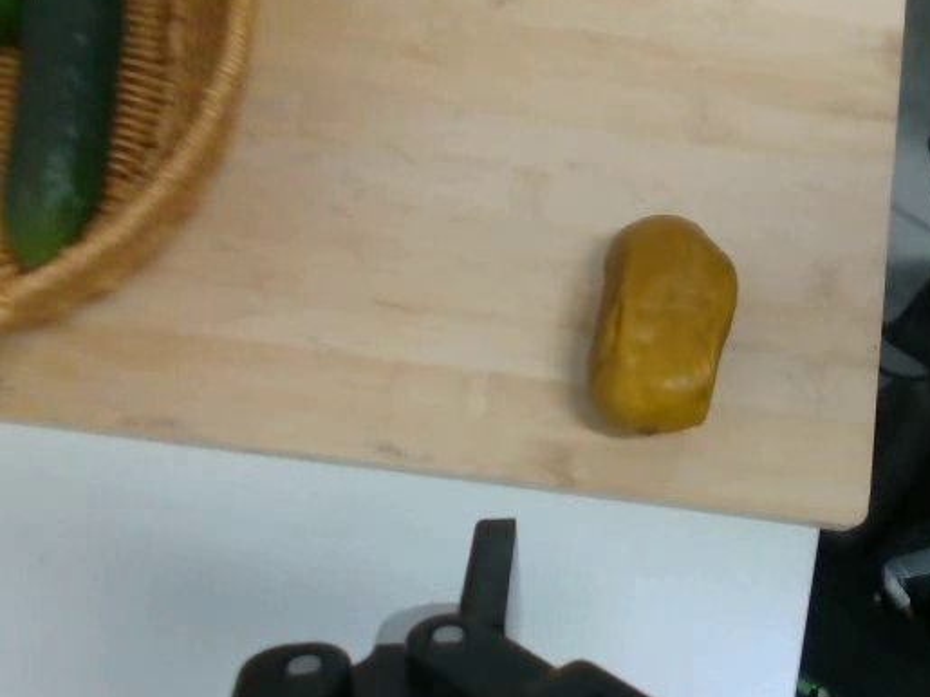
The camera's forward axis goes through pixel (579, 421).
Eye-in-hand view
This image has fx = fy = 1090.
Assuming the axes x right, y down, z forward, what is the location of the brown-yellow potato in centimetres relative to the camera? (3.8, -5.6, 43.7)
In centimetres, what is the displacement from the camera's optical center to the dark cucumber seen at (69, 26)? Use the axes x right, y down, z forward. (-20.6, -16.0, 44.6)
